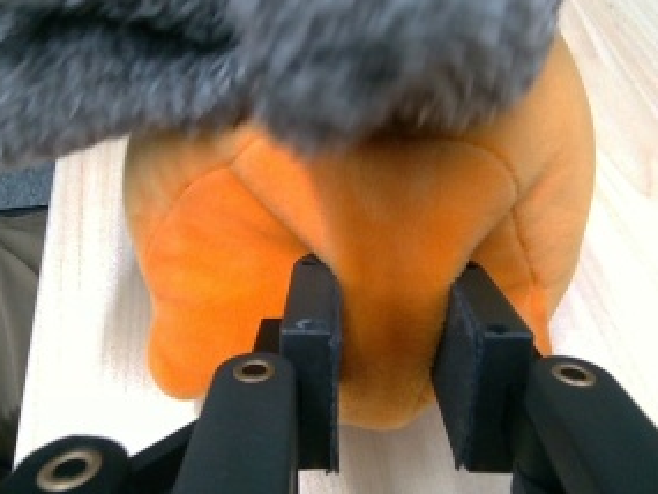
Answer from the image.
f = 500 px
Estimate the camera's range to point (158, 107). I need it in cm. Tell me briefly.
Estimated at 9.3 cm.
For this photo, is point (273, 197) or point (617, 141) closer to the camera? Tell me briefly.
Closer: point (273, 197)
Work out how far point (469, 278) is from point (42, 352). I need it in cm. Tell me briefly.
approx 14.1 cm
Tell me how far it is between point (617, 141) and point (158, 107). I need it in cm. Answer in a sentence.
They're about 20.5 cm apart.
